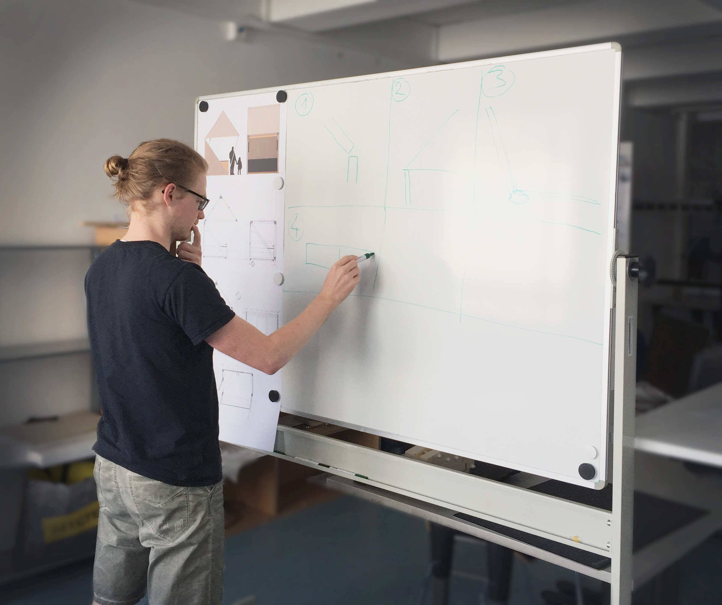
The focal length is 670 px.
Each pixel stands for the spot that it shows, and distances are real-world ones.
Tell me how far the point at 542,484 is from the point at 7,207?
2.46 metres

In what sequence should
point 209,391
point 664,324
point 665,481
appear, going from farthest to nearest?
point 664,324 > point 665,481 > point 209,391

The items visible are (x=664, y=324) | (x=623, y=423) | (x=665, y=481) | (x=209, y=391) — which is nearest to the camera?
(x=623, y=423)

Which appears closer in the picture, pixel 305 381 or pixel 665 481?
pixel 305 381

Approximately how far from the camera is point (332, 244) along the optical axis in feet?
5.08

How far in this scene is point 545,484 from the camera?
1.38 metres

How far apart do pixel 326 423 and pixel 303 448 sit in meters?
0.10

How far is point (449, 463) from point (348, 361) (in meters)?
0.32

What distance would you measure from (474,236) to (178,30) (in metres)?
2.57

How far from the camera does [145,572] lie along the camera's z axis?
1.50 metres

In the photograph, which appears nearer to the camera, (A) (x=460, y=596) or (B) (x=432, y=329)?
(B) (x=432, y=329)

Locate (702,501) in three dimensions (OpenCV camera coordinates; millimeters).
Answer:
(1297, 756, 2535)

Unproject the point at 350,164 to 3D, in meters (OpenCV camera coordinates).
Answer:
(-0.02, -0.31, 1.50)

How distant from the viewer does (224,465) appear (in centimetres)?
340

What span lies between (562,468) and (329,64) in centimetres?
340

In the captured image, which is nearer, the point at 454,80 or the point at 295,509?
the point at 454,80

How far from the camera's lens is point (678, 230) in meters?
5.77

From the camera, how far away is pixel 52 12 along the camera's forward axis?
285cm

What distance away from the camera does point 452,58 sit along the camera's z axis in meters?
4.54

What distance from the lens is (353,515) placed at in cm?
373

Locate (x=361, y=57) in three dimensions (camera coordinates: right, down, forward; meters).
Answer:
(0.00, -1.55, 4.23)

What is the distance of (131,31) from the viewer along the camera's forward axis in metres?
3.11

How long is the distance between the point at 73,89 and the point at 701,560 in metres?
3.54
